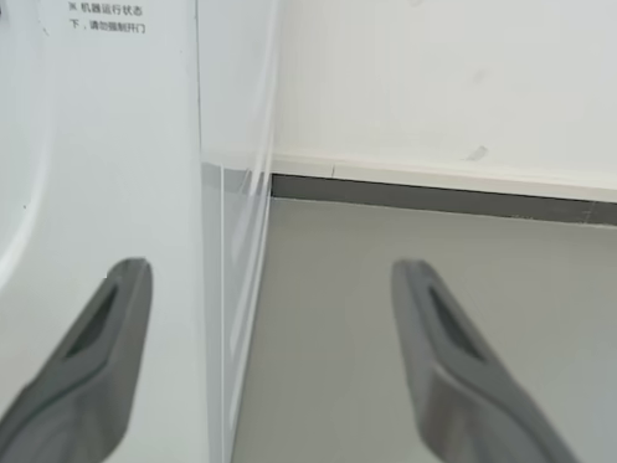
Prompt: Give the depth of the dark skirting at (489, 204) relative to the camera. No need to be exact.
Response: Approximately 97 centimeters.

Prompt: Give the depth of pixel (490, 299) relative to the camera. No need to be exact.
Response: Approximately 83 centimeters.

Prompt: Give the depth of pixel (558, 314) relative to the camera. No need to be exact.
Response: Approximately 82 centimeters.

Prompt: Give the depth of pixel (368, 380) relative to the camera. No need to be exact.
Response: Approximately 71 centimeters.

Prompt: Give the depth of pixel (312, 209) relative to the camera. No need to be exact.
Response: Approximately 98 centimeters.

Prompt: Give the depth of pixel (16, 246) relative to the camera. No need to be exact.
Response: Approximately 31 centimeters.

